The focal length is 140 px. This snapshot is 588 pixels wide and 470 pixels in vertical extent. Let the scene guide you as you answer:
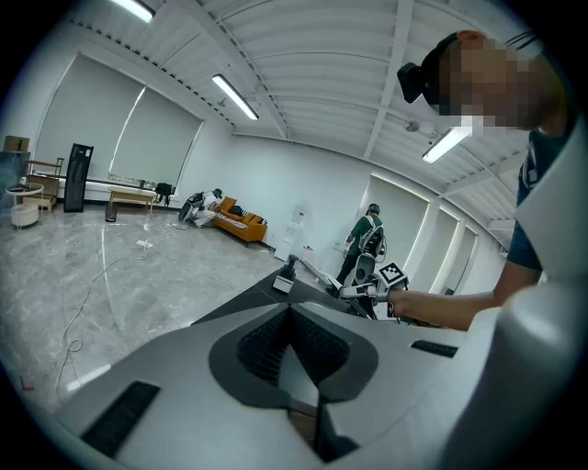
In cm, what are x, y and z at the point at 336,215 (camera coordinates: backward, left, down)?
(-305.3, -103.6, -44.2)

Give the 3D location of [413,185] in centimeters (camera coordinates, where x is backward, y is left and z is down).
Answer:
(-254.9, -290.9, -116.0)

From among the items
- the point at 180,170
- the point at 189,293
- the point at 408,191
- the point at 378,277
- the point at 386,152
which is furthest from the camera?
the point at 180,170

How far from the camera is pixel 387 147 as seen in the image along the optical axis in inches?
84.34

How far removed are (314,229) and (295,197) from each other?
909mm

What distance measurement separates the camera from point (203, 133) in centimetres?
295.1

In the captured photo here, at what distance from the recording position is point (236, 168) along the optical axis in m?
3.75

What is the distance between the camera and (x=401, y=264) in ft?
8.99

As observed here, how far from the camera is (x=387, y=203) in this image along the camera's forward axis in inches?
109.72

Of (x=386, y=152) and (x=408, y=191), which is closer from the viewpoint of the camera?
(x=386, y=152)

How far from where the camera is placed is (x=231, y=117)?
3020 mm

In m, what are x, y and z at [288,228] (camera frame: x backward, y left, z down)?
(-3.038, 0.073, -0.143)

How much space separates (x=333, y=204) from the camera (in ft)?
10.04

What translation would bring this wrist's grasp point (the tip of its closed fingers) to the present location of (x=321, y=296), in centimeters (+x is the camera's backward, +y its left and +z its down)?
(-46.1, -12.3, 22.2)

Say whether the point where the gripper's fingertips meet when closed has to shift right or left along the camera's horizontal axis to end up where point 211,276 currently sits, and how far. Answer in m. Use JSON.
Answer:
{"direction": "left", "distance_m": 0.998}

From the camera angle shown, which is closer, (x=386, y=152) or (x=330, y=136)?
(x=386, y=152)

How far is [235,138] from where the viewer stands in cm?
376.7

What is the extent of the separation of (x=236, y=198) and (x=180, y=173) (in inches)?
71.21

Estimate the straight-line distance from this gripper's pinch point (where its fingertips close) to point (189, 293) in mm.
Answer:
1537

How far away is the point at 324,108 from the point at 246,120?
236.3 cm

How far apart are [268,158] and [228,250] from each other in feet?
8.63

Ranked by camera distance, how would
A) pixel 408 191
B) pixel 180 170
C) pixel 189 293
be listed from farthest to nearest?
pixel 180 170, pixel 408 191, pixel 189 293

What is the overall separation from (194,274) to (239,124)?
4289 millimetres

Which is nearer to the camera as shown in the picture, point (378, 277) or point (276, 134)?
point (378, 277)

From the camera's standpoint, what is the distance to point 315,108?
1957mm

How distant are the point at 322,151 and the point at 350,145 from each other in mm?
681

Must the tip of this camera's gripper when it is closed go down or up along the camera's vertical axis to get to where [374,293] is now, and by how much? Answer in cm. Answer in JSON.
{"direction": "down", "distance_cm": 11.1}
